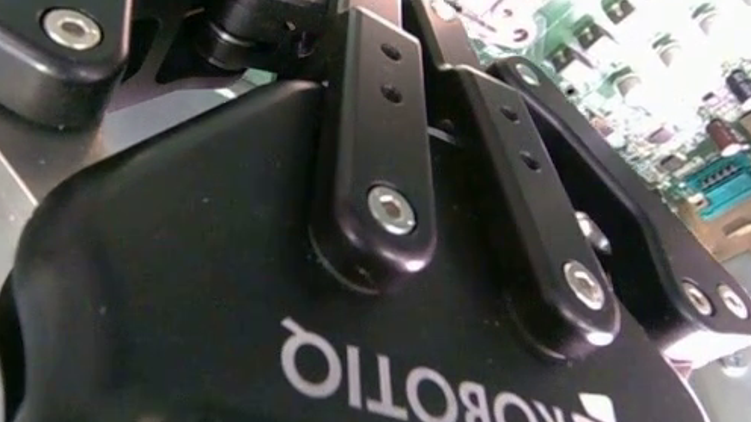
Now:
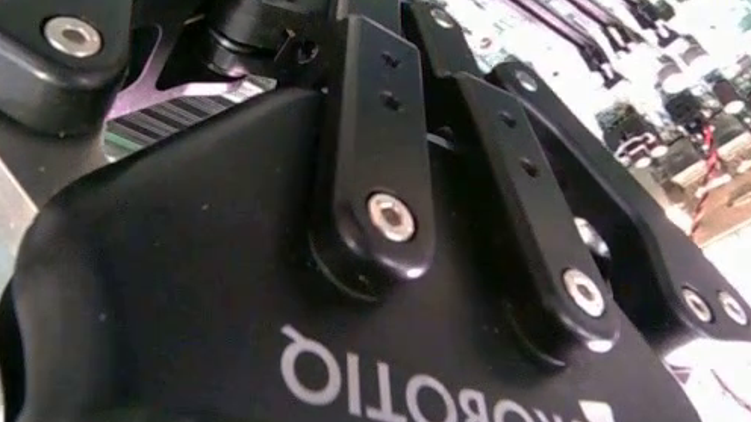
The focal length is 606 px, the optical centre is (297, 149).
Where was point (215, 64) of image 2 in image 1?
moved
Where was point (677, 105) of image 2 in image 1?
out of view
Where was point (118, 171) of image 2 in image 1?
on the gripper
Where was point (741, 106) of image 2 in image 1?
out of view
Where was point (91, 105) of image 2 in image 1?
on the gripper
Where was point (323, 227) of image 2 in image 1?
on the gripper
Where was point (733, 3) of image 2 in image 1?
out of view
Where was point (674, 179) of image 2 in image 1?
out of view
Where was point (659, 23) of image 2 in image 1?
out of view
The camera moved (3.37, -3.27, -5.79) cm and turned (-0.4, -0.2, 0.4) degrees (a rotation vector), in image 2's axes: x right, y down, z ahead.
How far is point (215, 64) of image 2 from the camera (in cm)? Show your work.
In image 1: it moved, so can't triangulate
Depth ~ 10.6 cm
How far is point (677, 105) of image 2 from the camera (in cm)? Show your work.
In image 1: out of view, so can't triangulate
Depth ~ 22.2 cm
